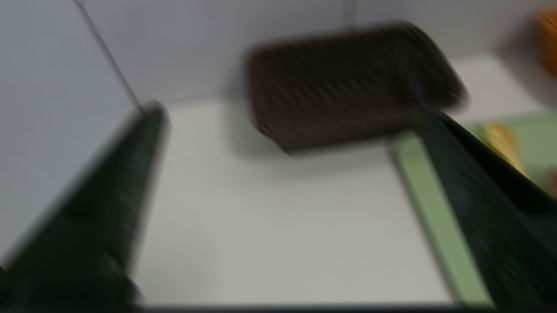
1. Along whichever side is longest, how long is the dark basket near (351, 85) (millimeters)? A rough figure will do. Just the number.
296
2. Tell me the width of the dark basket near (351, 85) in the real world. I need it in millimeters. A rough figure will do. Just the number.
191
